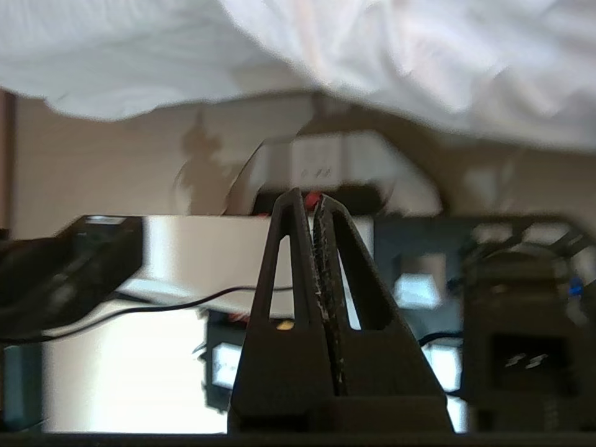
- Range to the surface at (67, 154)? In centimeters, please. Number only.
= 155.6
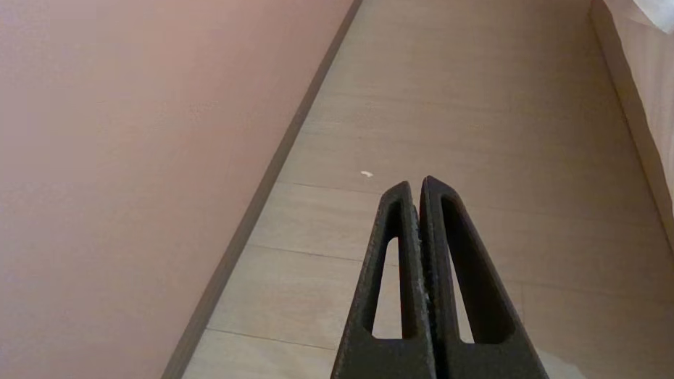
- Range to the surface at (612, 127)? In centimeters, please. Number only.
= 122.2
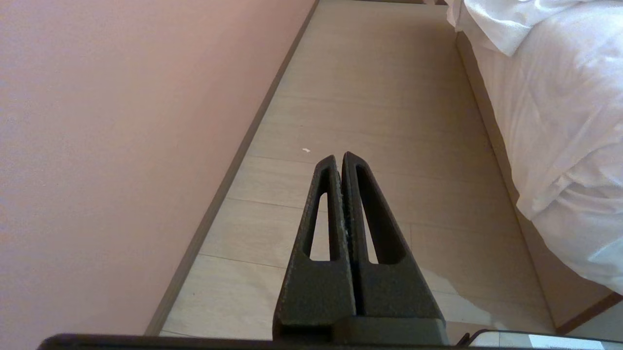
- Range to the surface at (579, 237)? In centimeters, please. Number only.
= 45.5
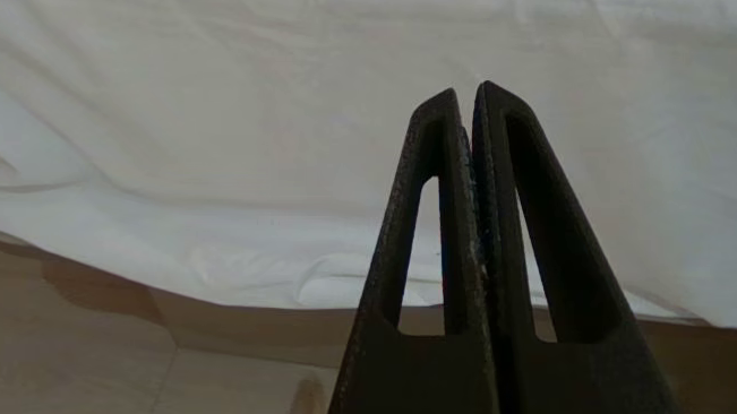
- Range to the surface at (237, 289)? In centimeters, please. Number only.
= 53.4
